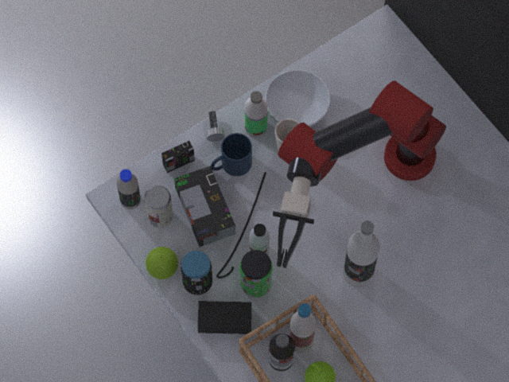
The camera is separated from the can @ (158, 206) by eleven feet.
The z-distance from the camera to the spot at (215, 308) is eleven feet.
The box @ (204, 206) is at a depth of twelve feet.
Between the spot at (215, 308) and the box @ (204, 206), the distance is one foot.
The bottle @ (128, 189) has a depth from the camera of eleven feet.
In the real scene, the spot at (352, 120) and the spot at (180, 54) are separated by five feet, point to point.
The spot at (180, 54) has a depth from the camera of fifteen feet.
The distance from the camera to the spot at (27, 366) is thirteen feet.
